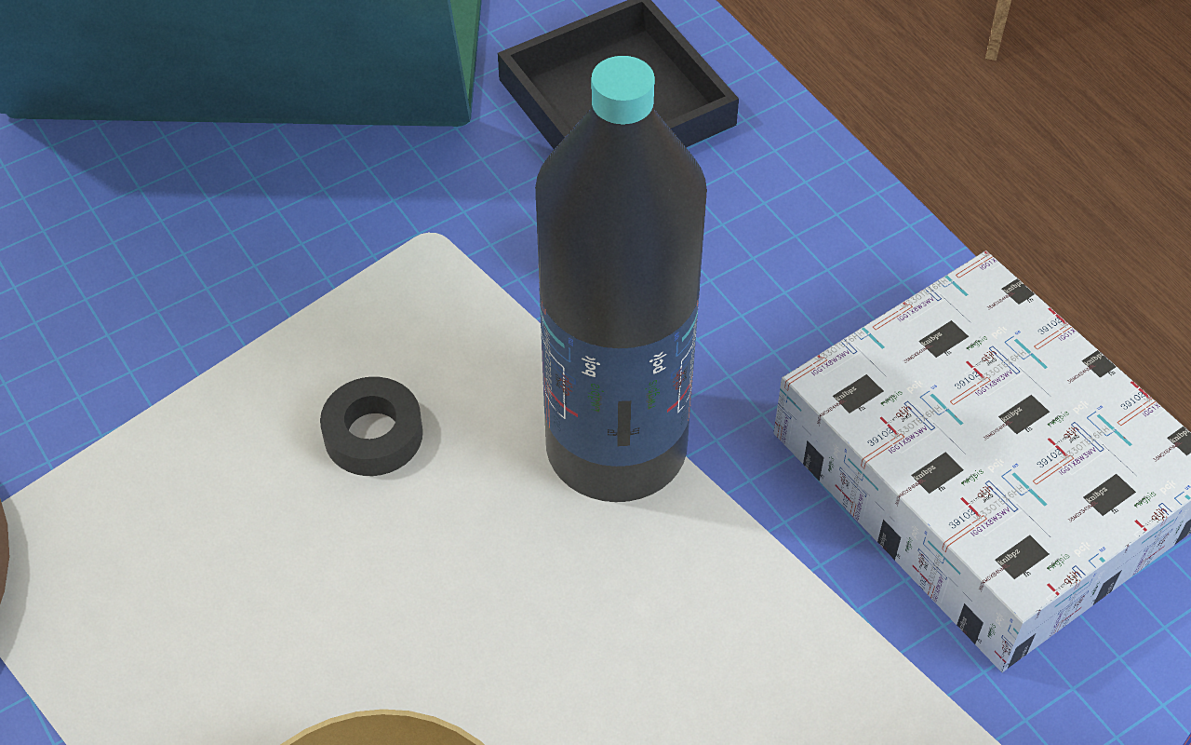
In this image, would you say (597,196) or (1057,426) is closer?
(597,196)

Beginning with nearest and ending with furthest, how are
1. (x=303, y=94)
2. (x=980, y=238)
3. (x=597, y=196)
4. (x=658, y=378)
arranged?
1. (x=597, y=196)
2. (x=658, y=378)
3. (x=303, y=94)
4. (x=980, y=238)

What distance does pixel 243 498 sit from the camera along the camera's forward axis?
106.1 centimetres

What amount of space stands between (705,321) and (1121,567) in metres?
0.306

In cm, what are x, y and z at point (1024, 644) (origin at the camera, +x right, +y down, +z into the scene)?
(24.1, 15.2, 98.1)

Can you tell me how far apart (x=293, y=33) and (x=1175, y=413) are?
1.174 metres

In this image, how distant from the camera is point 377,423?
1.093 meters

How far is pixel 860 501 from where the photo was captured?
103.6cm

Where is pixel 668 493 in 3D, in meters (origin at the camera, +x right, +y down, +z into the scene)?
(0.044, 0.073, 1.063)

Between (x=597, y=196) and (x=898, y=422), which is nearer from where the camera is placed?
(x=597, y=196)

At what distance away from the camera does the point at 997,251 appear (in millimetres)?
2043

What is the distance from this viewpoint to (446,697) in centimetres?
98.4

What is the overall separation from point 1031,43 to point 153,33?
142.3cm

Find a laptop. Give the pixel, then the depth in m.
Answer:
(240, 60), 1.153 m

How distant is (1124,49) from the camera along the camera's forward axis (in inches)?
88.22

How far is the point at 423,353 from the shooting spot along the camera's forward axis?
1.125m

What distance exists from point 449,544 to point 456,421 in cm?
8.9

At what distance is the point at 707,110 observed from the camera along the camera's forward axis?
121.7cm
